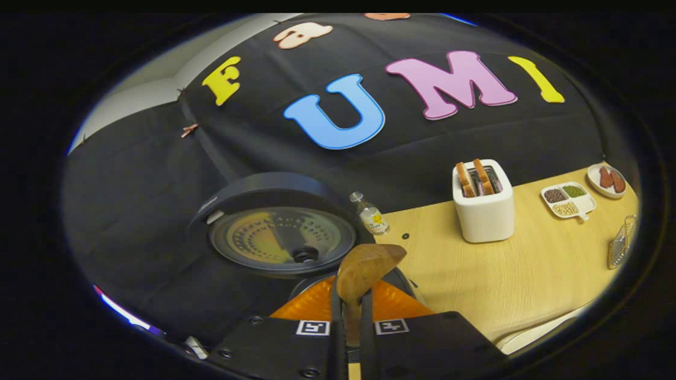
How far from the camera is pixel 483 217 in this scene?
270 millimetres

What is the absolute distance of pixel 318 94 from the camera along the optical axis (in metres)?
0.560

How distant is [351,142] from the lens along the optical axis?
2.085 ft

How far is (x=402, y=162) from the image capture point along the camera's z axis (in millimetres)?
611

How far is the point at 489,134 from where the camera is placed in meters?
0.404

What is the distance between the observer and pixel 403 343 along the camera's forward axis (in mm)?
42

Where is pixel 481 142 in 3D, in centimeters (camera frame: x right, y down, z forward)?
(46.3, -20.5, 43.5)

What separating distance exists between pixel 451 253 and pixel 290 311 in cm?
42.1

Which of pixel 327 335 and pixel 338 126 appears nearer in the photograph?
pixel 327 335

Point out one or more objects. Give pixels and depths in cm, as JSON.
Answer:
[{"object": "brown wooden spoon", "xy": [365, 271], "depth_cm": 10.5}]

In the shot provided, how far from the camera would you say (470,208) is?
10.99 inches

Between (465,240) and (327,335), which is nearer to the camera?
(327,335)

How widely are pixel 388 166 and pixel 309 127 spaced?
13.27 inches

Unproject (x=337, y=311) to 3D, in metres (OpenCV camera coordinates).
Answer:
(-0.002, 0.076, 0.081)

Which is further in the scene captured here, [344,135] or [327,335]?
[344,135]

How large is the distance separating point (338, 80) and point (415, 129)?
31.9 centimetres

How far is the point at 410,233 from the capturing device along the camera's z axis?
519 mm

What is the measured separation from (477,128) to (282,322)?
2.196ft
